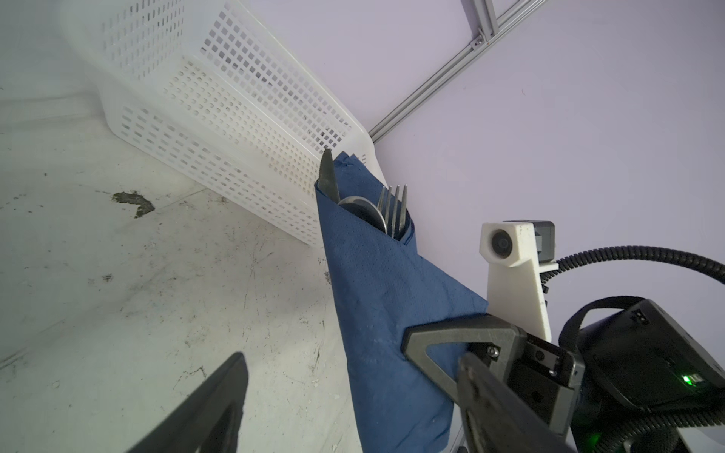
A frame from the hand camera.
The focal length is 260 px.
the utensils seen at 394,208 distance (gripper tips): 3.9 inches
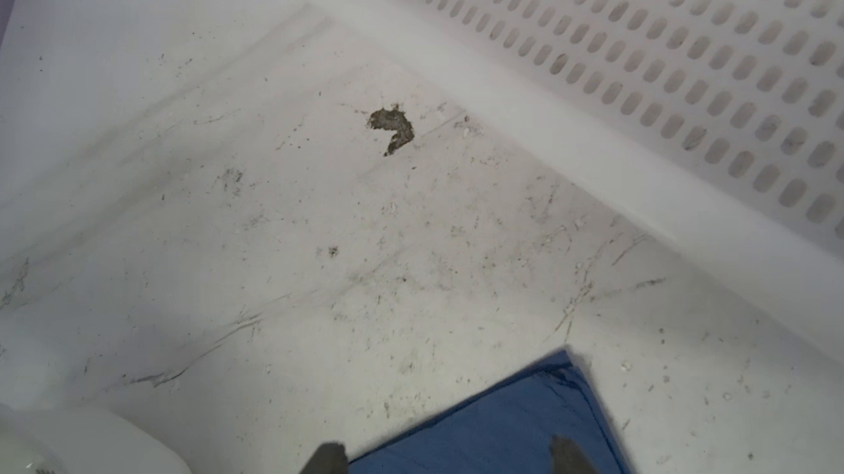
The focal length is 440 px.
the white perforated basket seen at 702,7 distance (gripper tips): 7.7 inches
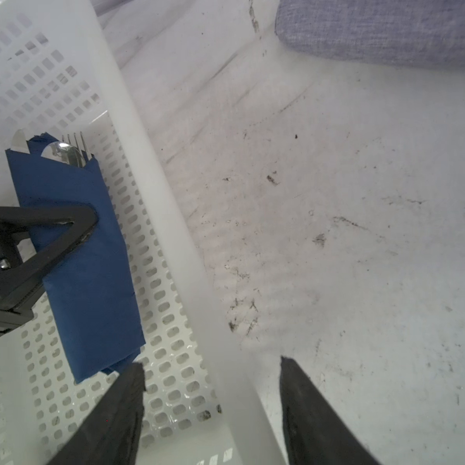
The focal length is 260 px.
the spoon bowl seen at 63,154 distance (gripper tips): 8.4 inches
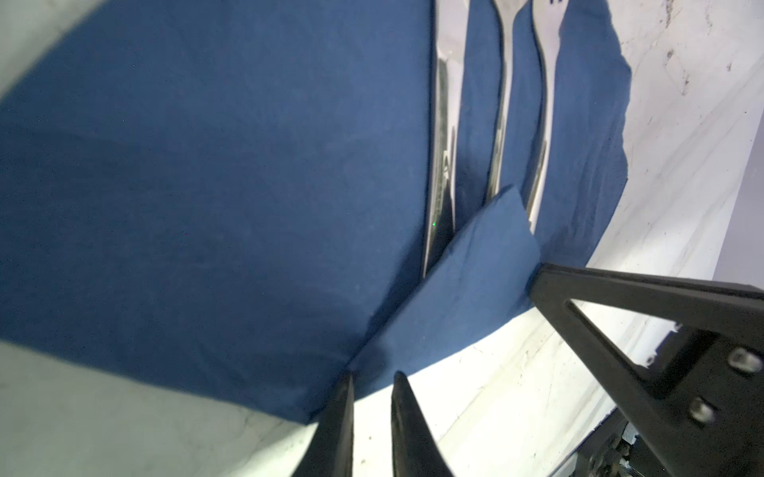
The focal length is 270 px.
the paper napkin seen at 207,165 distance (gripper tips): 3.2 inches
